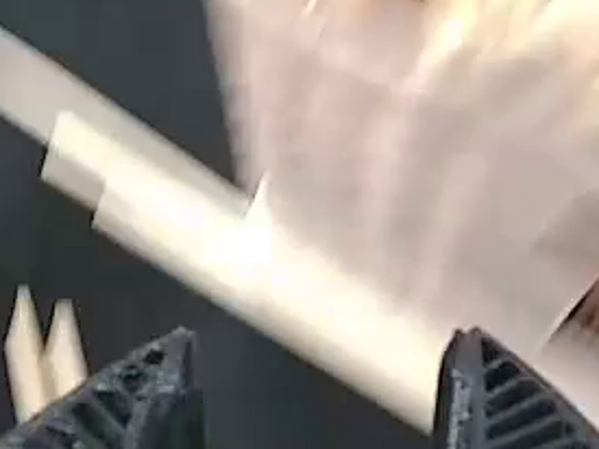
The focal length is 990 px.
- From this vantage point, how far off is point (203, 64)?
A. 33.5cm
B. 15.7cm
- A
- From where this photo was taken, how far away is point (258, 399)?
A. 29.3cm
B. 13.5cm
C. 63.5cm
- A
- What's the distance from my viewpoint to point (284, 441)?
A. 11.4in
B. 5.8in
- A
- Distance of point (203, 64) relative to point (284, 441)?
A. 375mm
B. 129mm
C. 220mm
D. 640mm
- B
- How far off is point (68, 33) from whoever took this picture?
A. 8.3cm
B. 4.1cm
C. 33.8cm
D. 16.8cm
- C
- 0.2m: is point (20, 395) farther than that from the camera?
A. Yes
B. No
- A
